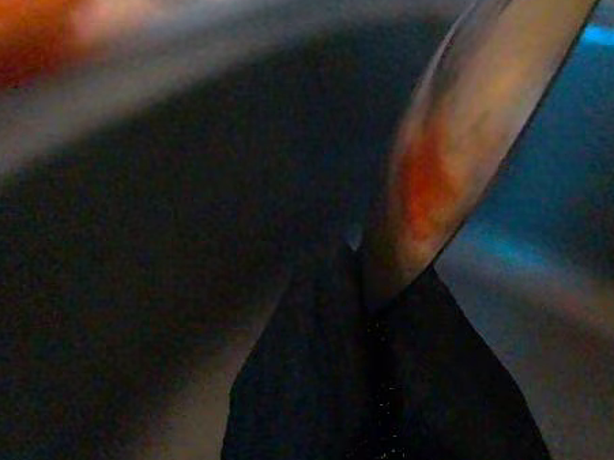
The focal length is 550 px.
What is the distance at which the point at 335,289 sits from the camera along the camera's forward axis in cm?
7.5

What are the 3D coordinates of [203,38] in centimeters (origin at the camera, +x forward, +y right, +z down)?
(24.8, -4.7, -8.8)

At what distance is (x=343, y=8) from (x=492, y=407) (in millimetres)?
279

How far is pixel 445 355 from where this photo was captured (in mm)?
65

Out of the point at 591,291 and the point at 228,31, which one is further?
the point at 591,291

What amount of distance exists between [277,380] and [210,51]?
0.670 ft

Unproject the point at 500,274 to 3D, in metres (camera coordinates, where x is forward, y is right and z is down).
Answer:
(0.353, 0.128, 0.029)

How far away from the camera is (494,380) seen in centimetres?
6.4

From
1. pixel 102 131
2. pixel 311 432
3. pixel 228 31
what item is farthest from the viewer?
pixel 228 31

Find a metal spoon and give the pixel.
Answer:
(501, 68)

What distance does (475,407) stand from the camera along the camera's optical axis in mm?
61

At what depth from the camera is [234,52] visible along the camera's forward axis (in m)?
0.246

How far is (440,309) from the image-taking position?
7.1 centimetres

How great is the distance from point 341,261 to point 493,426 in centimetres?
3.0

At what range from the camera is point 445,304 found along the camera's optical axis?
7.3cm

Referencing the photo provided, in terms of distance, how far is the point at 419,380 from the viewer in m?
0.063

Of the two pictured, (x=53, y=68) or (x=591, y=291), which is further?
(x=591, y=291)

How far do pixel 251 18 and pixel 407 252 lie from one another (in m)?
0.234
